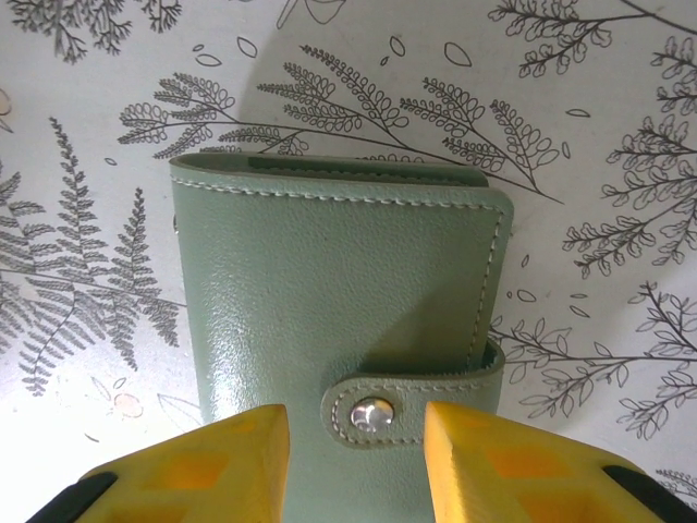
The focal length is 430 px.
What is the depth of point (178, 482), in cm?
7.0
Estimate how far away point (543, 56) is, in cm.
9.0
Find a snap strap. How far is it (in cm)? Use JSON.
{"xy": [371, 411], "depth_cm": 9.6}
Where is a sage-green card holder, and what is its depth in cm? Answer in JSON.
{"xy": [342, 275], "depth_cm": 9.0}
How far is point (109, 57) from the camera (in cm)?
10.4
